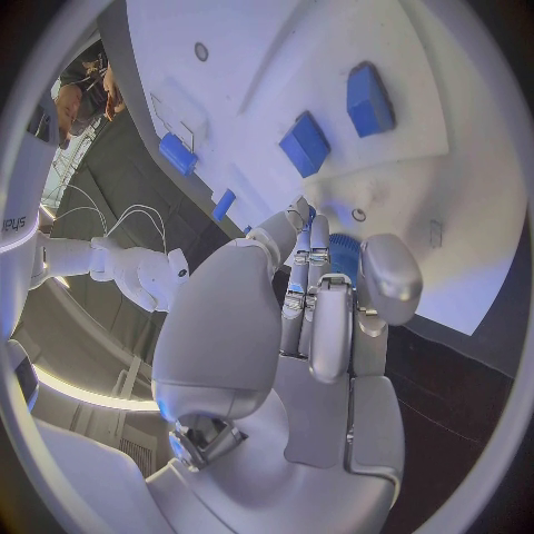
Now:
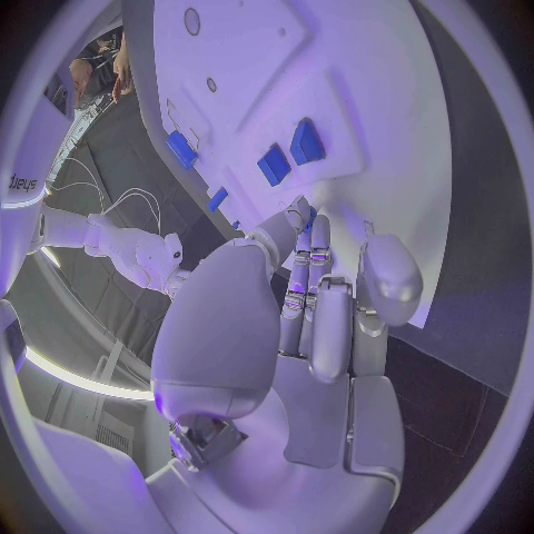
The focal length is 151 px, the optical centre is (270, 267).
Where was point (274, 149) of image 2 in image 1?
[304, 121]
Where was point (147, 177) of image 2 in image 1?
[150, 191]
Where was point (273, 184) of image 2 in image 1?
[305, 173]
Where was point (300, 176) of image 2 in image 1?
[347, 159]
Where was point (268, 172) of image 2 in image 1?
[299, 157]
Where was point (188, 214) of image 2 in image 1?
[196, 222]
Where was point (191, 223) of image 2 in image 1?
[200, 231]
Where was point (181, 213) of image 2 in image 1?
[189, 222]
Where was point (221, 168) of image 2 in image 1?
[225, 166]
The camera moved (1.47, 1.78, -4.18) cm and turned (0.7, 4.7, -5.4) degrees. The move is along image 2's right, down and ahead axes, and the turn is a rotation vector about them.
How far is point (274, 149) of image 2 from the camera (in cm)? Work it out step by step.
Match in image 1: (304, 121)
Lens distortion: too large to triangulate
Depth ≈ 10.4 cm
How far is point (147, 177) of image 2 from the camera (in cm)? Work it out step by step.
Match in image 1: (150, 191)
Lens distortion: too large to triangulate
Depth ≈ 85.4 cm
